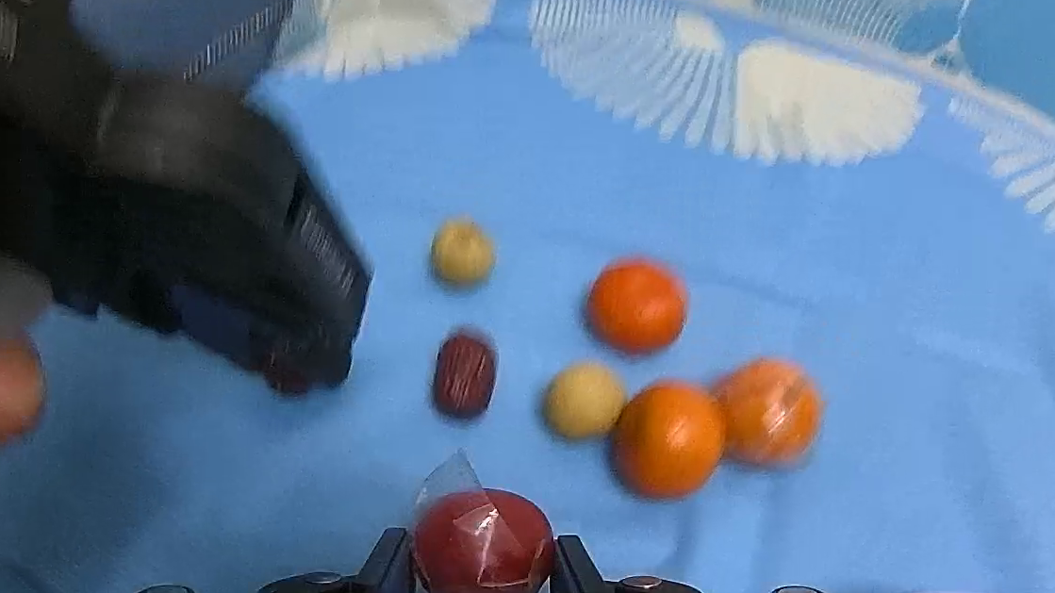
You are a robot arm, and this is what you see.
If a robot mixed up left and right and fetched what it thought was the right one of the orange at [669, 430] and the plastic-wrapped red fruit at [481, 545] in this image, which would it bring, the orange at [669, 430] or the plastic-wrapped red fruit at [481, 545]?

the plastic-wrapped red fruit

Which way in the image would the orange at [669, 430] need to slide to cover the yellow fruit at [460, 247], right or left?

left

